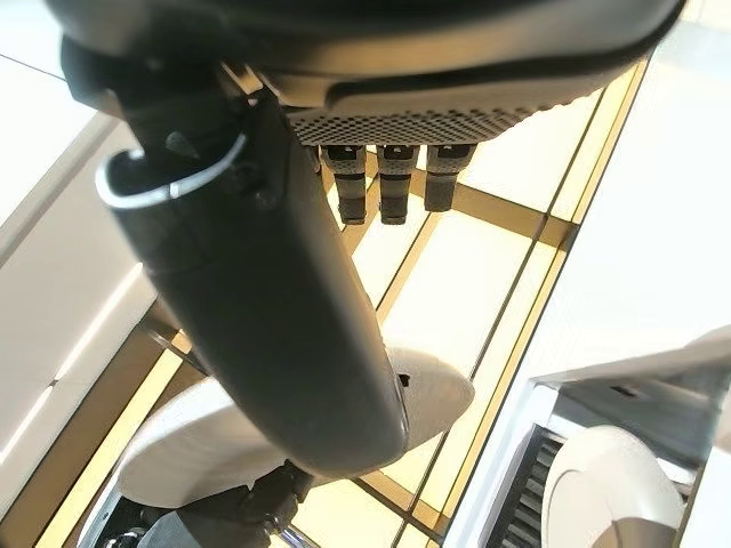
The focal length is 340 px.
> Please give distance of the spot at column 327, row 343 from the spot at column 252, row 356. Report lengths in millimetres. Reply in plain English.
The actual distance between the spot at column 327, row 343 and the spot at column 252, row 356 is close to 14 millimetres.
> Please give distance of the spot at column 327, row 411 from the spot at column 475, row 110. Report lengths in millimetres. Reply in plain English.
The actual distance between the spot at column 327, row 411 and the spot at column 475, row 110 is close to 66 millimetres.
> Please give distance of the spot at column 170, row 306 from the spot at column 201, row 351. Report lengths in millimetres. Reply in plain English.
The actual distance between the spot at column 170, row 306 and the spot at column 201, row 351 is close to 10 millimetres.
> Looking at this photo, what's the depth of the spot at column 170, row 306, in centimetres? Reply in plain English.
The spot at column 170, row 306 lies at roughly 6 centimetres from the camera.
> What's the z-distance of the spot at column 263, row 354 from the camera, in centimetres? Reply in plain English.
In this image, the depth of the spot at column 263, row 354 is roughly 6 centimetres.
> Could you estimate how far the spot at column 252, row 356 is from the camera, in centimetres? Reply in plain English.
The distance from the camera to the spot at column 252, row 356 is 6 centimetres.
